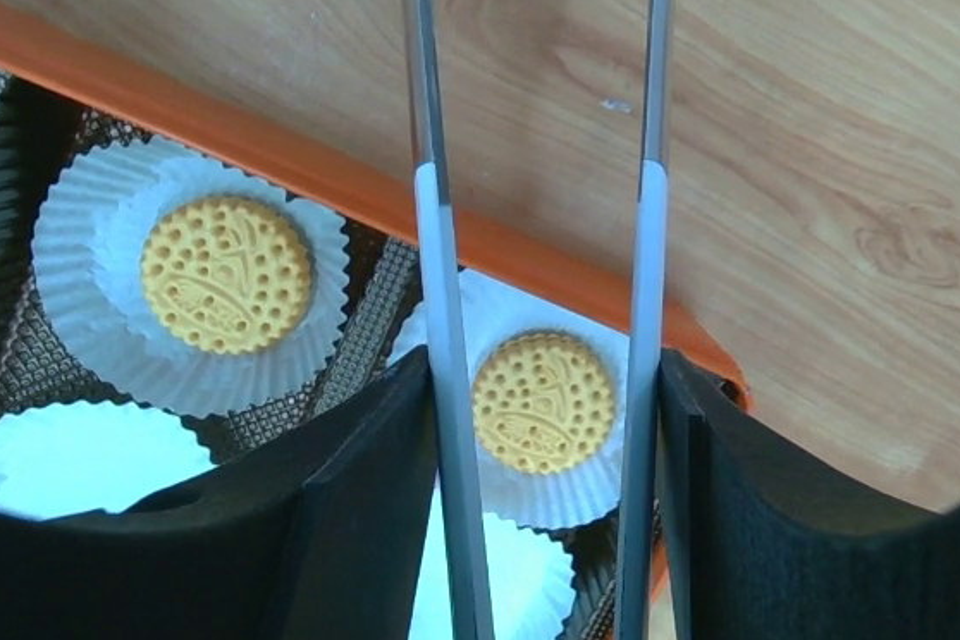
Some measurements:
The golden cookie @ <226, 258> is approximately 0.050 m in width.
